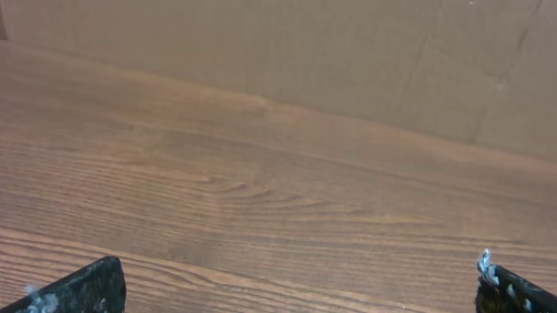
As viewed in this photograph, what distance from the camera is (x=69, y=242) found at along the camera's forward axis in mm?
308

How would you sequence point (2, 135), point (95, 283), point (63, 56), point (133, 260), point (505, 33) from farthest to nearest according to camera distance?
1. point (63, 56)
2. point (505, 33)
3. point (2, 135)
4. point (133, 260)
5. point (95, 283)

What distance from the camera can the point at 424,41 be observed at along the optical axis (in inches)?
21.62

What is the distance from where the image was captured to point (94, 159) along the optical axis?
40.5 centimetres

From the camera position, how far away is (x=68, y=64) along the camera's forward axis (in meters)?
0.60

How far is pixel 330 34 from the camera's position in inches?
22.21

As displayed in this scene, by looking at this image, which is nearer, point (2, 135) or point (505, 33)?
point (2, 135)

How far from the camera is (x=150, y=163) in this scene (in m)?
0.41

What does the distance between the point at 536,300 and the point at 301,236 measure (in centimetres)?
28.8

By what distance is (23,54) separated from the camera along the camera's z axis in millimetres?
605

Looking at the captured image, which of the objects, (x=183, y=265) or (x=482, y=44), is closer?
(x=183, y=265)

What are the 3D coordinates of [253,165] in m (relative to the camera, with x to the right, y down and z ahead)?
(-0.029, 0.011, 0.443)

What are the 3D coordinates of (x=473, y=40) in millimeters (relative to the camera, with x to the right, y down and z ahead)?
(306, -182, 538)

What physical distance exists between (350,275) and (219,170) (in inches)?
7.55

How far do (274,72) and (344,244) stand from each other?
13.73 inches

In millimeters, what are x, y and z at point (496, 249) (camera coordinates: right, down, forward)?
(241, 102, 379)

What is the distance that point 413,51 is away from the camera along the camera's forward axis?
0.56 meters

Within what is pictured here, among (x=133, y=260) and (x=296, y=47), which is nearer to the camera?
(x=133, y=260)

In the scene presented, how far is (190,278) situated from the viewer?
0.29 meters

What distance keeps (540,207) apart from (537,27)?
275 millimetres

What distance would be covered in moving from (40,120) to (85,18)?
236 millimetres

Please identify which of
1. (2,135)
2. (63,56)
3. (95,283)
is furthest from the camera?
(63,56)

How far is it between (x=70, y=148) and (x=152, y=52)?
26.1 cm
